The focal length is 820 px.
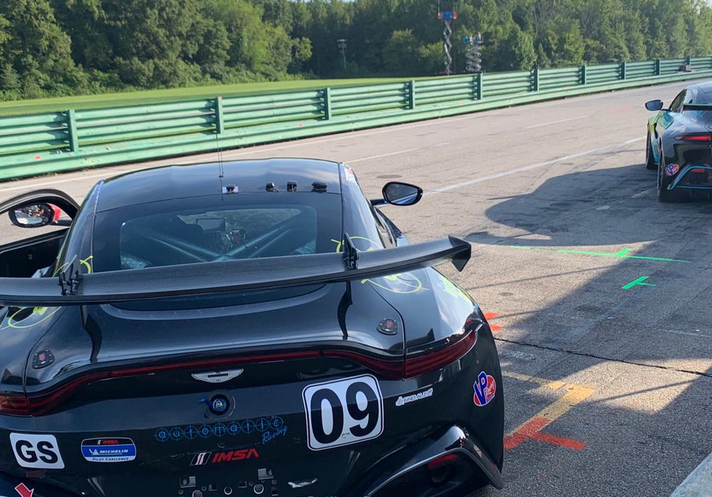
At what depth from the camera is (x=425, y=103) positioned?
2628cm

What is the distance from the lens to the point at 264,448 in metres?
2.51

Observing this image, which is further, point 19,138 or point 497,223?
point 19,138

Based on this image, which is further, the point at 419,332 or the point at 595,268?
the point at 595,268

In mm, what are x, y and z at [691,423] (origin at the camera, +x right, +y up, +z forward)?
(1628, -849, 3973)

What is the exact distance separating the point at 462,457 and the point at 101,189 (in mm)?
2262

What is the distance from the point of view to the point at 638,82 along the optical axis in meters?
37.7

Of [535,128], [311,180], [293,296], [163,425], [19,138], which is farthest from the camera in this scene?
[535,128]

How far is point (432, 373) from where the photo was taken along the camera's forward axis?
107 inches

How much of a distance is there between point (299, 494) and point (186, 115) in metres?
17.4

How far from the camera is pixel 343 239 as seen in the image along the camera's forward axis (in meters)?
3.48

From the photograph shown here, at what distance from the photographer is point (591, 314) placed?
5.82 meters

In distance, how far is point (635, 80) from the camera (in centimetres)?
3766

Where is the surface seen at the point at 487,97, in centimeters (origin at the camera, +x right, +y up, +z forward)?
(466, 537, 2902)

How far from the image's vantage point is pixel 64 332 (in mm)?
2715

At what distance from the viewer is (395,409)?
262cm

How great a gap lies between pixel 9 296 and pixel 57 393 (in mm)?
332

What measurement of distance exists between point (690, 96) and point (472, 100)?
1866 centimetres

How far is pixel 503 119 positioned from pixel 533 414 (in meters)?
21.1

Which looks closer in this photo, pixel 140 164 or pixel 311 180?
pixel 311 180

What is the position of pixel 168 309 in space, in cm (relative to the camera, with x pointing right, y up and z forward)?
(-65, -21, 283)

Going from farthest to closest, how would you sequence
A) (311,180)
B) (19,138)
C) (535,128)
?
1. (535,128)
2. (19,138)
3. (311,180)

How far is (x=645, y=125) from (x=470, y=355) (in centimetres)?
1848
